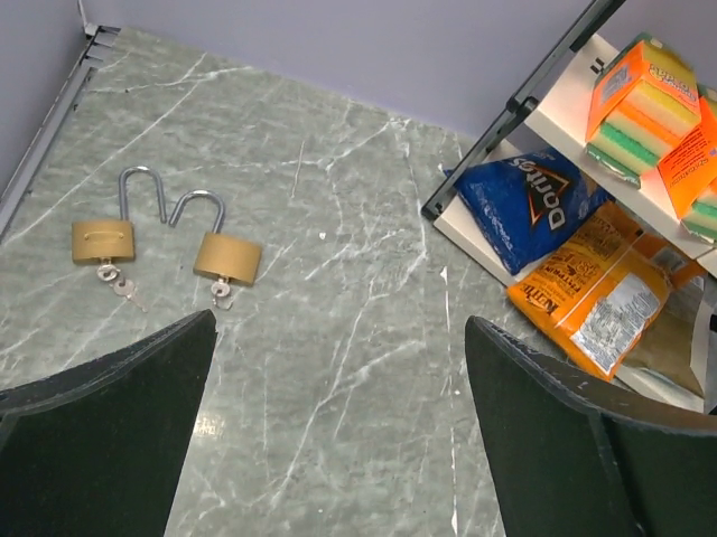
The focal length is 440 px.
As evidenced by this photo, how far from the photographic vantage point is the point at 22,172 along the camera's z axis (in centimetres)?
47.8

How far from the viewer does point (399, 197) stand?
2.112 feet

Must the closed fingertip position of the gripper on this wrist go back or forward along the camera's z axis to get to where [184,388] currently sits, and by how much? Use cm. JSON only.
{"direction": "back", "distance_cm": 2.6}

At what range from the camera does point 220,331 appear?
0.47 metres

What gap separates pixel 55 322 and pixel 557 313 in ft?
1.88

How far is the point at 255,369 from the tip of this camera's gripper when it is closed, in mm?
344

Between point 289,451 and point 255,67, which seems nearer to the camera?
point 289,451

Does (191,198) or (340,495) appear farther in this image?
(191,198)

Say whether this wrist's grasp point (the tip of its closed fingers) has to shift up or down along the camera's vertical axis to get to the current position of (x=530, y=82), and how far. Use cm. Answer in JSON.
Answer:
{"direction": "up", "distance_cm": 21.5}

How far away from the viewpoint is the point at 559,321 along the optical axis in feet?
1.84

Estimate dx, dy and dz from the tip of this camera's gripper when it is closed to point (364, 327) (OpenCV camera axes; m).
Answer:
(0.015, 0.050, 0.382)

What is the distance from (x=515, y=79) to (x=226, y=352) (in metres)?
0.58

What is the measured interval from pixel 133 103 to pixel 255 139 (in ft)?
0.52

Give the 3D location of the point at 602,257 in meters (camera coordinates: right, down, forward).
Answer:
(0.347, -0.019, 0.617)

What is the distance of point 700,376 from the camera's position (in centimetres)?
60.0

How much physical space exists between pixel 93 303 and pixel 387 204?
0.39m

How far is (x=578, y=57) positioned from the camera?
529 mm

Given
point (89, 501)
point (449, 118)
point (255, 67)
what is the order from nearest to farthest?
point (89, 501), point (255, 67), point (449, 118)

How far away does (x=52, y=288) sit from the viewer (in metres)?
0.43

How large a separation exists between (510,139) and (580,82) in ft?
0.84

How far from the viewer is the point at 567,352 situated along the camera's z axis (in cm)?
57.0

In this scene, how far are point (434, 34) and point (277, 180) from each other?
30.4 centimetres

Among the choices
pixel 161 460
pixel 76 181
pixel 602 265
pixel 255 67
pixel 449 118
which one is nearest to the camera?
pixel 161 460

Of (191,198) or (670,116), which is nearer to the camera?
(670,116)

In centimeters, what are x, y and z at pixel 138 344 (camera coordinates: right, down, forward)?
(-5.6, 1.9, 11.1)

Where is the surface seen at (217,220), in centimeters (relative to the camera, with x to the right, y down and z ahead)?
(-16.7, -6.1, 52.6)

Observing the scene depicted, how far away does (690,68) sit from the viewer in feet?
1.53
